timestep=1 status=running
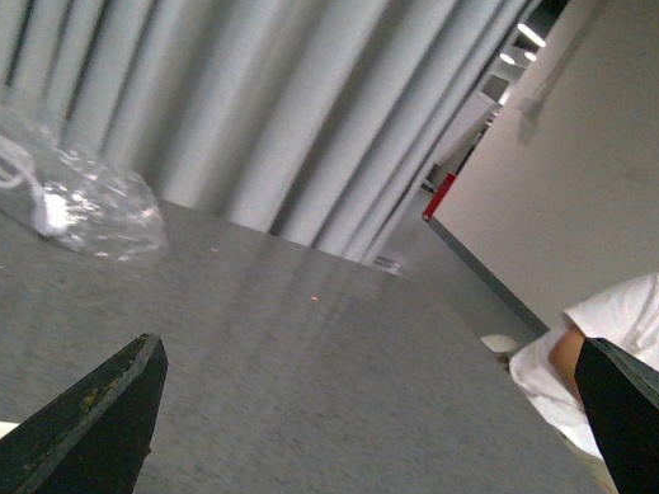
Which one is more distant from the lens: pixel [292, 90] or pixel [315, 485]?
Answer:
pixel [292, 90]
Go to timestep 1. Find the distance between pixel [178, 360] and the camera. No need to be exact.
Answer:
376 millimeters
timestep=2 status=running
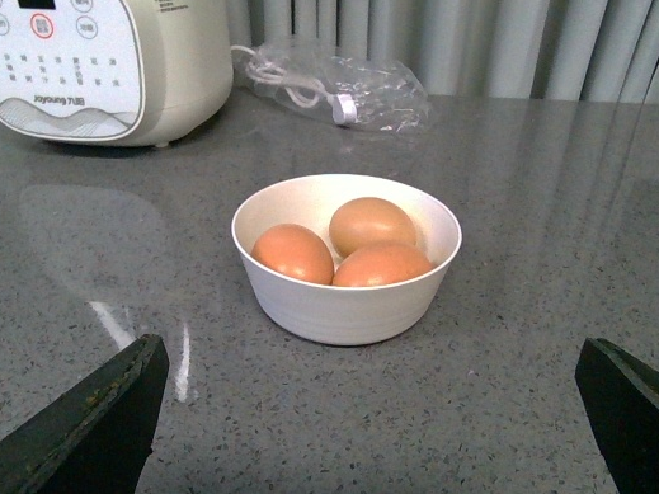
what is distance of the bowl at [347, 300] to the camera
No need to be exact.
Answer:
223 millimeters
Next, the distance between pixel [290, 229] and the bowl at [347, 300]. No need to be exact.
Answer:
64 millimeters
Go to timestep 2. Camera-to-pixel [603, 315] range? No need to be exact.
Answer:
283 millimeters
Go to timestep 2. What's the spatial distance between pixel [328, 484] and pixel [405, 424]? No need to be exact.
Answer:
43 millimeters
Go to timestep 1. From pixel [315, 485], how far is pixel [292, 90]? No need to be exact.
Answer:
431 millimeters
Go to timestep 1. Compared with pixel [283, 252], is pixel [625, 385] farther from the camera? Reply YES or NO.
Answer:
NO
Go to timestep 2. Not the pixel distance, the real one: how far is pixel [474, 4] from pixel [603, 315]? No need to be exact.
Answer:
489 millimeters
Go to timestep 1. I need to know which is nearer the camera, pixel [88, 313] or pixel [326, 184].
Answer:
pixel [88, 313]
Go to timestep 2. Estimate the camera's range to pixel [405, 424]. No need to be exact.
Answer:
215 millimeters
